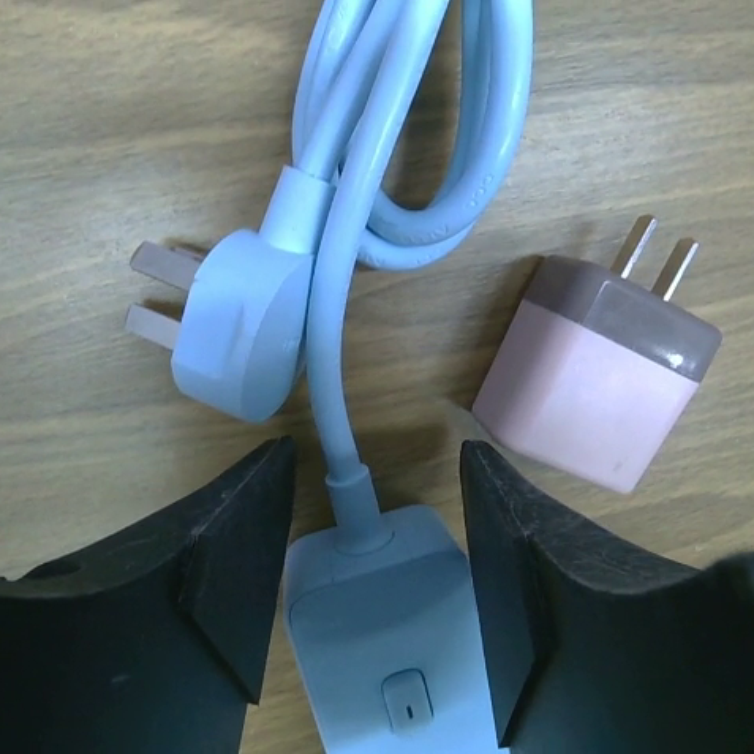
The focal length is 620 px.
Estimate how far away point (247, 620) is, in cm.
10.7
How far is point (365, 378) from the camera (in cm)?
15.2
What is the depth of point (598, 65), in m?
0.14
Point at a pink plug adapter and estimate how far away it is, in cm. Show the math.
Location: (603, 362)
Opposite edges: (522, 302), (694, 392)
Span in pixels = √((694 - 522)² + (392 - 302)²) = 194 px
Physical span ≈ 4.4 cm
Depth = focal length · physical span / span in pixels = 620 · 4.4 / 194 = 14.1 cm
